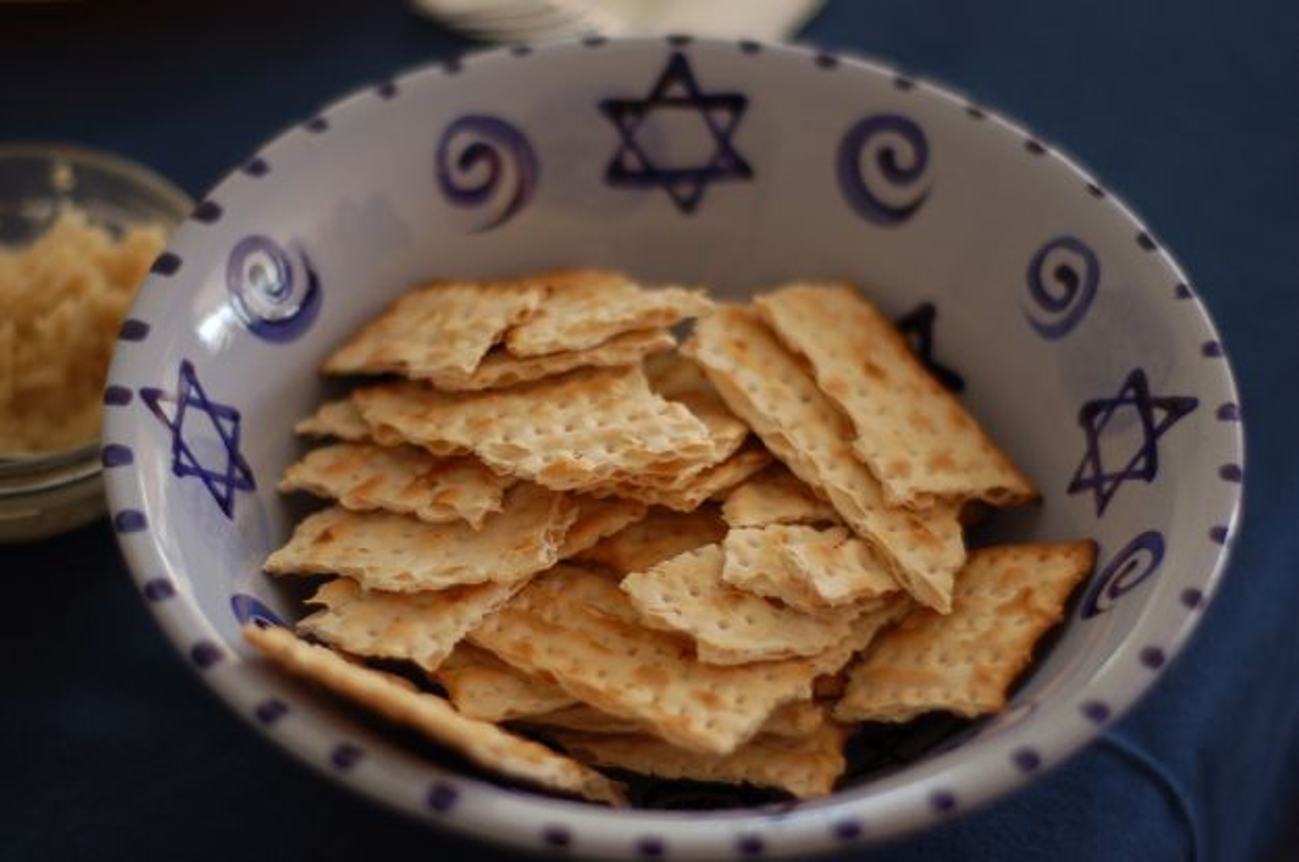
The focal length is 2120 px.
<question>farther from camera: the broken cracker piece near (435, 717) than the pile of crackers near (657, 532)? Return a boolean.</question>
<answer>false</answer>
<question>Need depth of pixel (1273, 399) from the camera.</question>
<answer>565 millimeters</answer>
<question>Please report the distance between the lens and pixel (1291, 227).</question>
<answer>608 millimeters</answer>
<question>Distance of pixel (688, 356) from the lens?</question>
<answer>535 millimeters</answer>
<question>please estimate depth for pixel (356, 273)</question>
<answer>553 millimeters</answer>
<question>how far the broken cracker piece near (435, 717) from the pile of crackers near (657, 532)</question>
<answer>94 millimeters</answer>
